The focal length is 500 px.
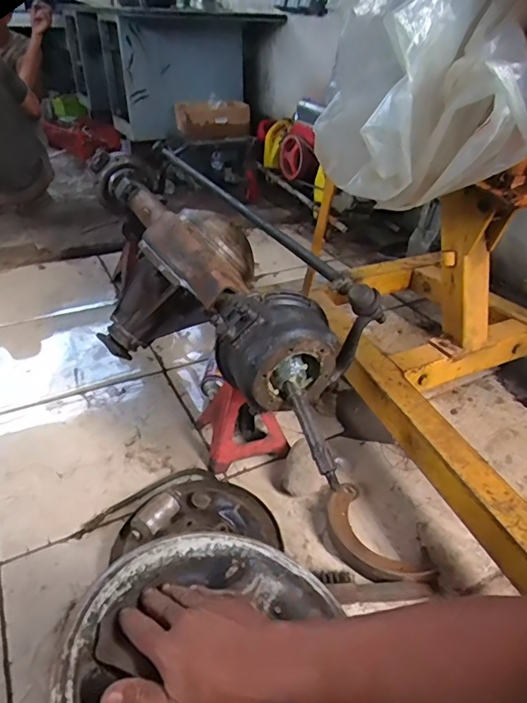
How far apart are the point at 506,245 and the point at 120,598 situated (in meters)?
1.527

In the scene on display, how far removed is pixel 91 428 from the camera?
1.104m

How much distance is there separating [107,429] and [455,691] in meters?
0.917

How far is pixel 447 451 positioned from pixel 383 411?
6.61 inches

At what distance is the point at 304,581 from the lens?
54.1cm

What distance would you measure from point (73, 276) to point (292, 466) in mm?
1176

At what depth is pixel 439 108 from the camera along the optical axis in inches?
27.89

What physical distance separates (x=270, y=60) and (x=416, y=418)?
7.076ft

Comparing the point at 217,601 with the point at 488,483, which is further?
the point at 488,483

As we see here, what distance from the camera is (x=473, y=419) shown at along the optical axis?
1177mm

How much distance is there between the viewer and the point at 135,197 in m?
1.409

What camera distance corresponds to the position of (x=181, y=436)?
3.660 feet

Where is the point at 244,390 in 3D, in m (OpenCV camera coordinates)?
(-0.029, 0.060, 0.789)

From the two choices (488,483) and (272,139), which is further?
(272,139)

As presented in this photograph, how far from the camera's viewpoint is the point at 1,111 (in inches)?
70.40

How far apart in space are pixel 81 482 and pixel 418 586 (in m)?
0.649

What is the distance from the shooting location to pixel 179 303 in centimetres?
109.9

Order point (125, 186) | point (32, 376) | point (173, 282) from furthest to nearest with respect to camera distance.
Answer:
point (125, 186) > point (32, 376) > point (173, 282)

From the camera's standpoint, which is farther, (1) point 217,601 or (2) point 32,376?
(2) point 32,376

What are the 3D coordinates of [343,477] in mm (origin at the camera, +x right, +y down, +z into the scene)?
(161, 250, 1000)

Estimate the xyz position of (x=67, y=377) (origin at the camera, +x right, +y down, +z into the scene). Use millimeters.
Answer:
(-487, 65, 1289)

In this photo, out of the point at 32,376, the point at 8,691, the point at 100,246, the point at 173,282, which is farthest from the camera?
the point at 100,246

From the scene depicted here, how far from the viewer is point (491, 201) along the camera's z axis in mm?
888
